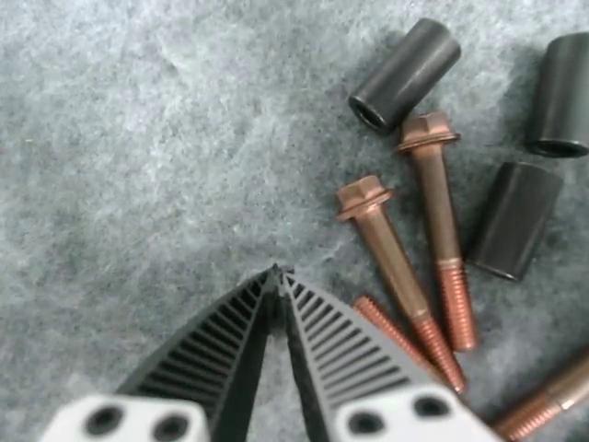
<question>From this vantage point, how far off is the point at 147,223? (in centimeters) Round it.</question>
<answer>14cm.</answer>
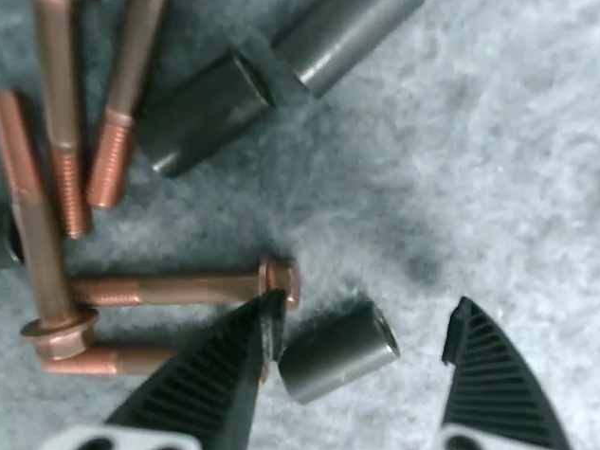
<question>From this vantage point, how far off is the point at 63,377? (in centimeters) Round it.</question>
<answer>15cm.</answer>
